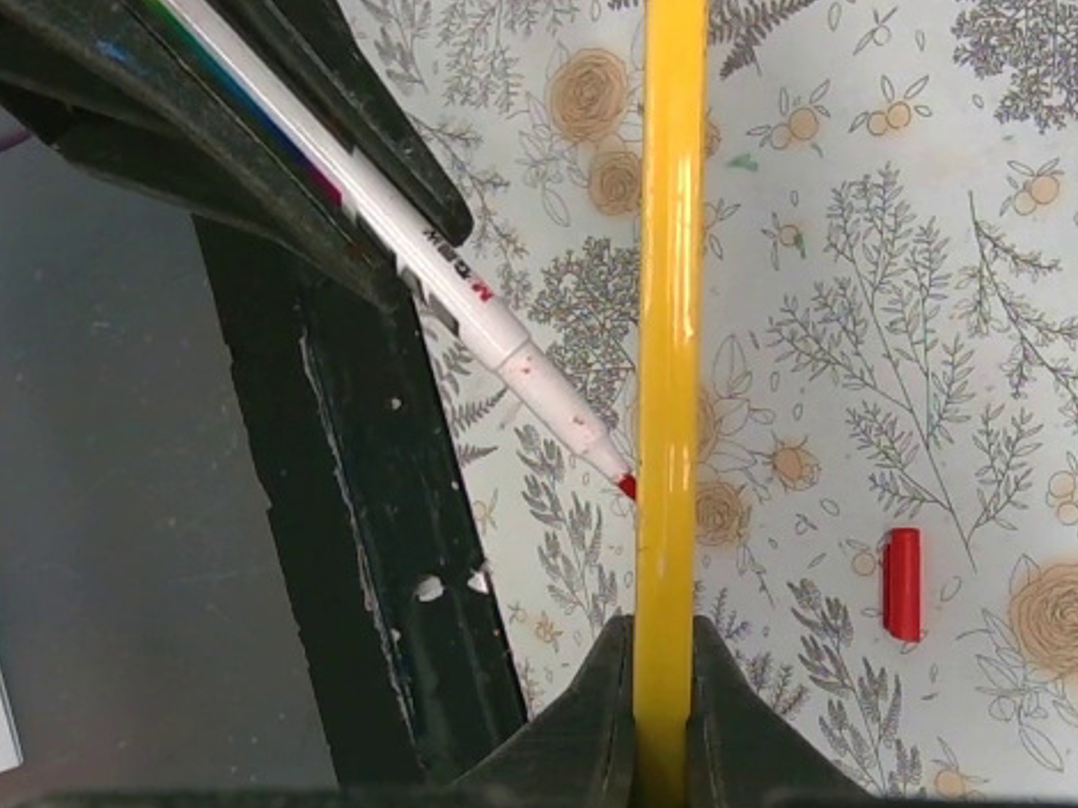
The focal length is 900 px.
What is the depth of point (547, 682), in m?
0.408
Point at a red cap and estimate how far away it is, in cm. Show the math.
Location: (904, 542)
Endpoints: (902, 529), (902, 639)
Apparent span = 639 − 529 = 110 px
Real span ≈ 4.1 cm
Depth = focal length × real span / apparent span = 900 × 4.1 / 110 = 33.5 cm
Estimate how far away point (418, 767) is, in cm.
43.9
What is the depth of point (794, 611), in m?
0.361
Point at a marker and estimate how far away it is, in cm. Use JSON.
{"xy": [439, 278], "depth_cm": 14.6}
